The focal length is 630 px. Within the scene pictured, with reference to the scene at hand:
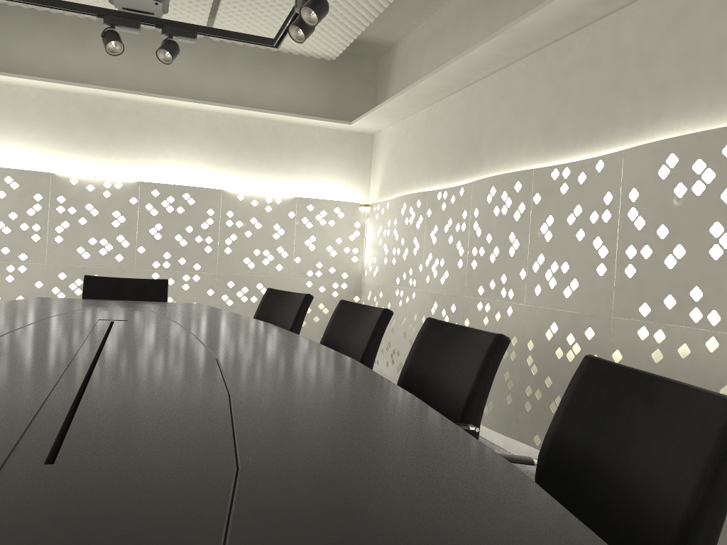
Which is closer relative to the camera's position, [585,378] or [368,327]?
[585,378]

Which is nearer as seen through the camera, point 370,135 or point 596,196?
point 596,196

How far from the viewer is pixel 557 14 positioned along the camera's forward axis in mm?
2693

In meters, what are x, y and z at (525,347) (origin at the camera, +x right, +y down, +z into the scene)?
(0.77, 0.36, 2.98)

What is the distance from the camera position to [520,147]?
325 cm

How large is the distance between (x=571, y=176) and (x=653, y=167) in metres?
0.51

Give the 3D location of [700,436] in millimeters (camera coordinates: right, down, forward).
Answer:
(452, 221, 846)

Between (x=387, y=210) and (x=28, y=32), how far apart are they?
9.46ft

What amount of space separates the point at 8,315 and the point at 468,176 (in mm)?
2559

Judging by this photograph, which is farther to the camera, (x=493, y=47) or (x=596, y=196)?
(x=493, y=47)

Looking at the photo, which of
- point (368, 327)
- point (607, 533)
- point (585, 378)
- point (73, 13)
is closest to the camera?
point (607, 533)

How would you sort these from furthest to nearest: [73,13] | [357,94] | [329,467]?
[357,94], [73,13], [329,467]

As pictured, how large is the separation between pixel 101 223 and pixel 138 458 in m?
4.23

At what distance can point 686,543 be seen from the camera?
2.57 ft

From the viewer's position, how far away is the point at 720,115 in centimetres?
212

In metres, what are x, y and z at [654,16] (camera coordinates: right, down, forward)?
(1.12, -0.98, 2.42)

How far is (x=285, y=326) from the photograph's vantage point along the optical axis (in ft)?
9.26

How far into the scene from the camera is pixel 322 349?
5.74 ft

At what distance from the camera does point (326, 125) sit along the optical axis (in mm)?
5157

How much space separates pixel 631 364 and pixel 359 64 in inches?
150

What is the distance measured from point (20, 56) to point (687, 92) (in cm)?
435

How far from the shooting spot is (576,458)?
1093 mm

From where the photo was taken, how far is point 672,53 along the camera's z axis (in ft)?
7.63
